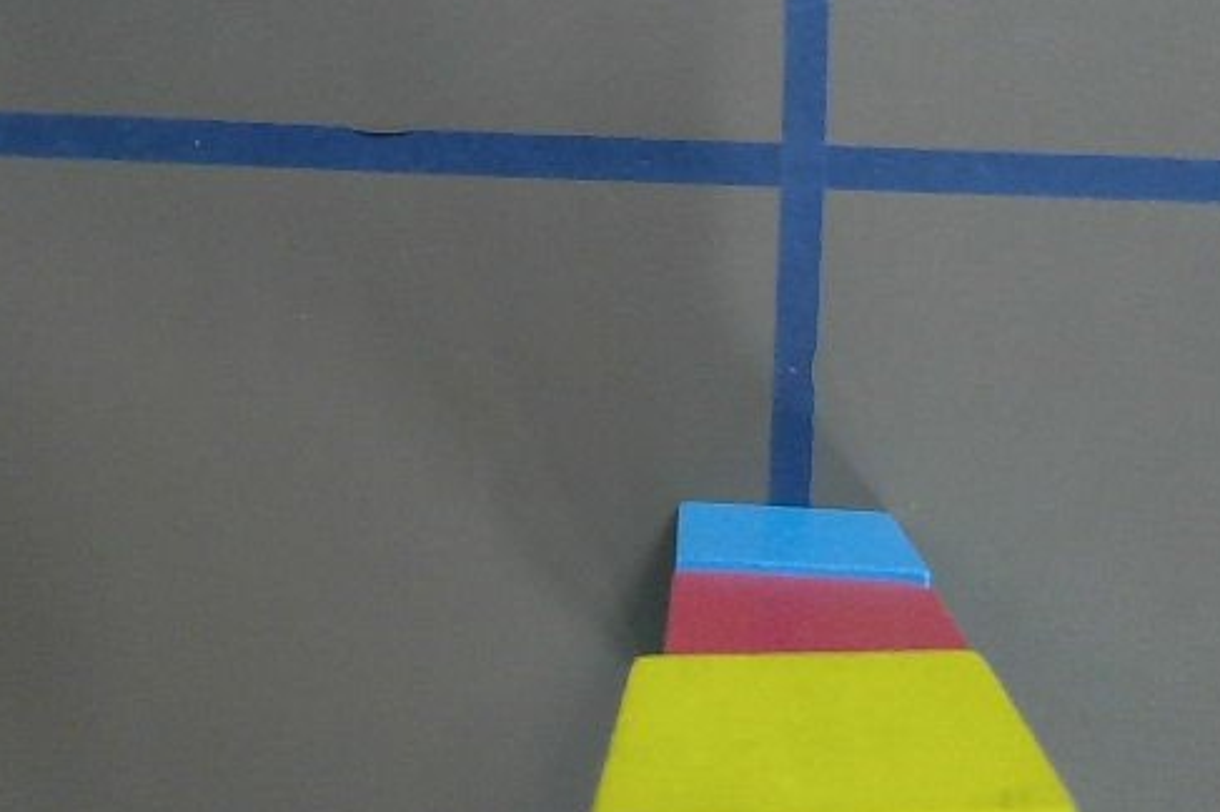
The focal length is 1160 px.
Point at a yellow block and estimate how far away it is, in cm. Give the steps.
Position in the image: (787, 768)
Endpoints: (607, 766), (1050, 766)
Apparent size = 1050 - 607 = 443 px
Physical size ~ 5.3 cm
Depth = focal length * physical size / apparent size = 1160 * 5.3 / 443 = 13.9 cm
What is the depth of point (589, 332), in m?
0.27
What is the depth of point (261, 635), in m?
0.27
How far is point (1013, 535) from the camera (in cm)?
27.2
